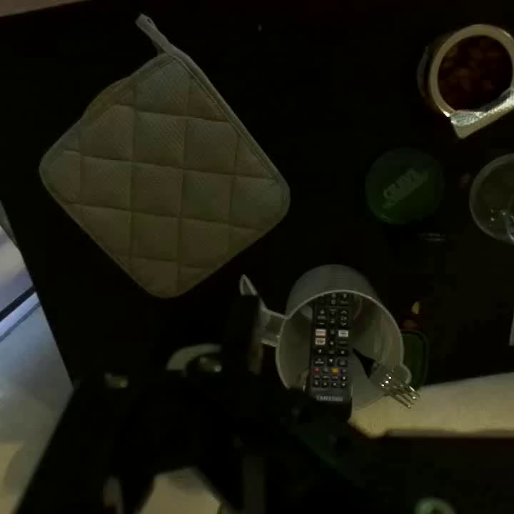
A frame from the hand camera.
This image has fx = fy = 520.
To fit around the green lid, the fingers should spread 88 mm.
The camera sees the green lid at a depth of 577 mm.
